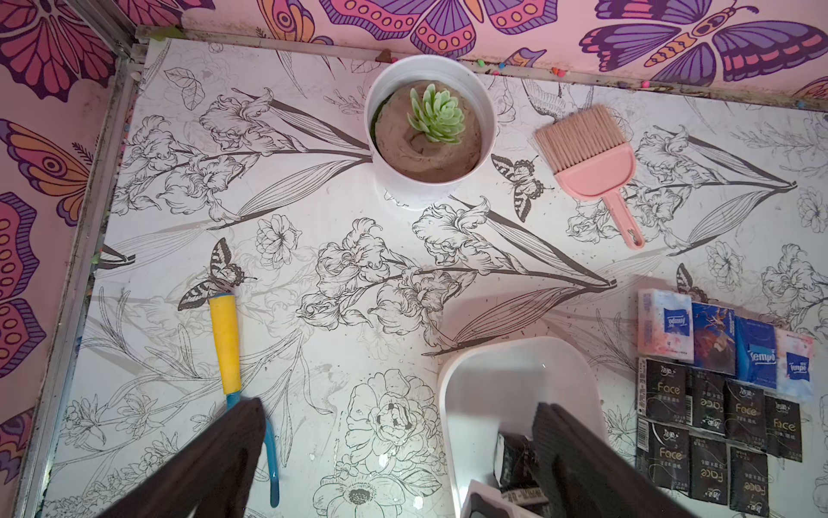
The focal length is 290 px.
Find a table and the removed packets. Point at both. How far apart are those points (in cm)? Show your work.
Table: pixel (335, 202), depth ≈ 37.6 cm
Removed packets: pixel (717, 418), depth ≈ 33.7 cm
Difference across the image ≈ 51.3 cm
Depth difference = 37.6 − 33.7 = 3.9 cm
Total distance = √(difference across the image² + depth difference²) = √(51.3² + 3.9²) = 51.4 cm
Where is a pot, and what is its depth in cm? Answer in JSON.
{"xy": [430, 134], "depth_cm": 27.5}
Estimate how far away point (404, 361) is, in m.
0.349
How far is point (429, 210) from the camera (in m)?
0.384
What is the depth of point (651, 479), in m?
0.325
